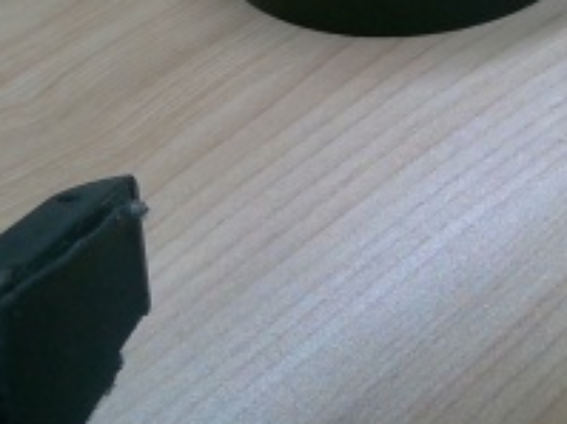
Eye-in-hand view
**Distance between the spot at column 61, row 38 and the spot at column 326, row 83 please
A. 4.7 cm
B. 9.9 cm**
B

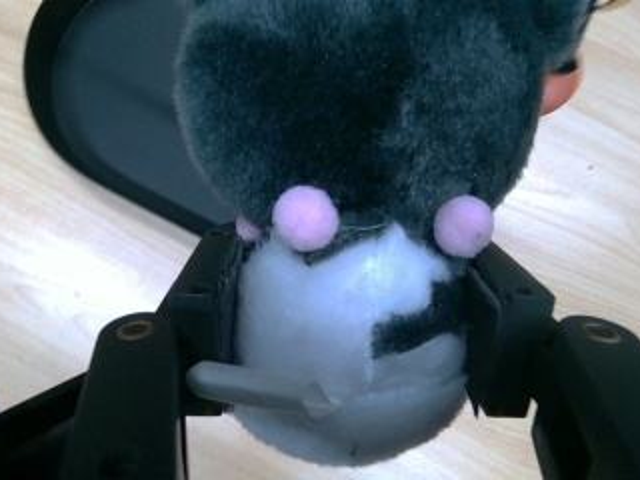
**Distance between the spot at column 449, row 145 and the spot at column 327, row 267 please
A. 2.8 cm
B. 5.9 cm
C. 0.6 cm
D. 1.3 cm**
A

